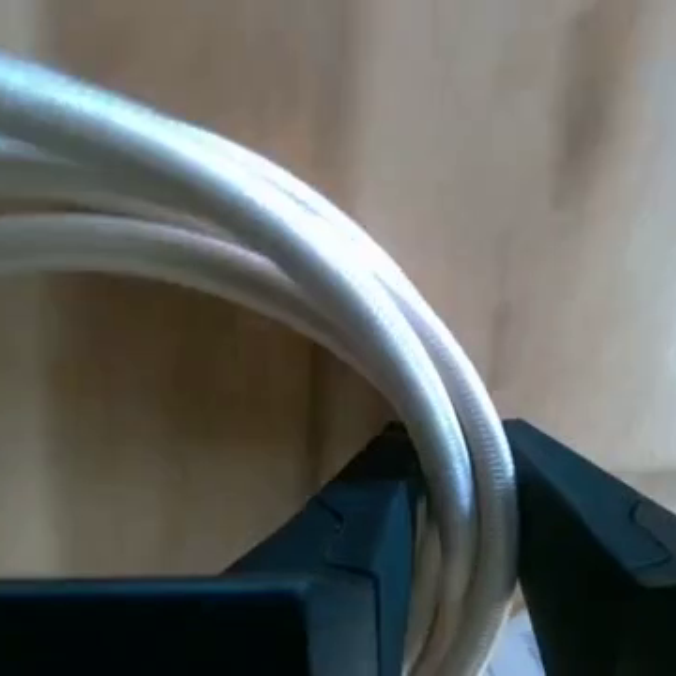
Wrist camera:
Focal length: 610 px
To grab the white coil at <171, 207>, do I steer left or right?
Left.
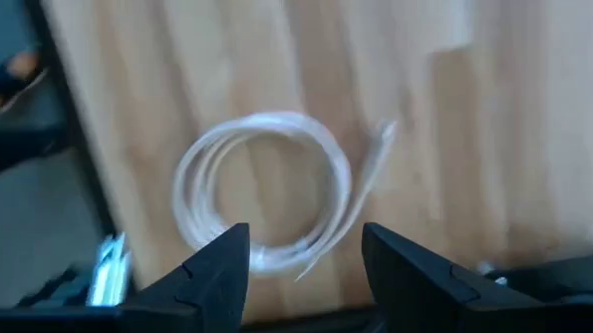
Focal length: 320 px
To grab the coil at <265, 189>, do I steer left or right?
Left.
